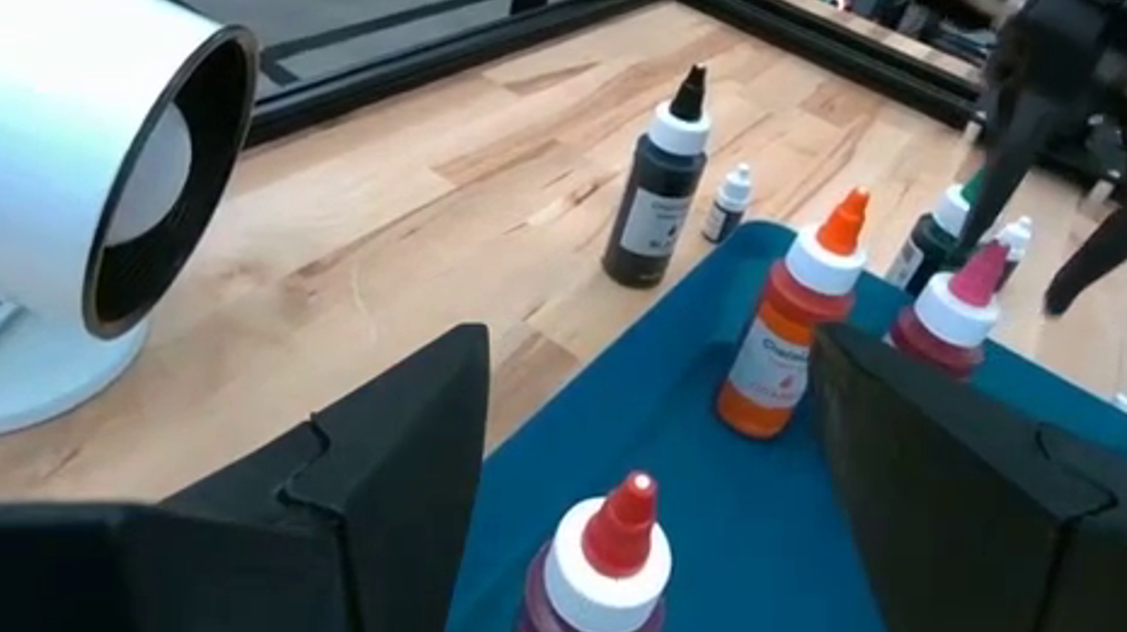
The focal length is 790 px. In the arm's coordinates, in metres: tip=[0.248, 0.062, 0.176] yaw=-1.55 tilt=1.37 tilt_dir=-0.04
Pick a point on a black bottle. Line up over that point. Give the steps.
Black bottle: pixel (667, 156)
Spot straight below the gripper: below the picture
Offset right in the picture: about 0.051 m
Offset up in the picture: about 0.244 m
Picture right, in the arm's axes = (cos(yaw), sin(yaw)) = (cos(-1.55), sin(-1.55)) = (0.021, -1.000)
Picture up, in the arm's axes = (-sin(yaw), cos(yaw)) = (1.000, 0.021)
Move = offset right * picture right + offset up * picture up = 0.051 * (0.021, -1.000) + 0.244 * (1.000, 0.021) = (0.245, -0.046) m
Target = tip + move = (0.248, 0.062) + (0.245, -0.046) = (0.493, 0.016) m
Length of the move = sqrt(0.245^2 + (-0.046)^2) = 0.249 m
Lined up already (within 0.02 m)? 0.249 >= 0.02, so no
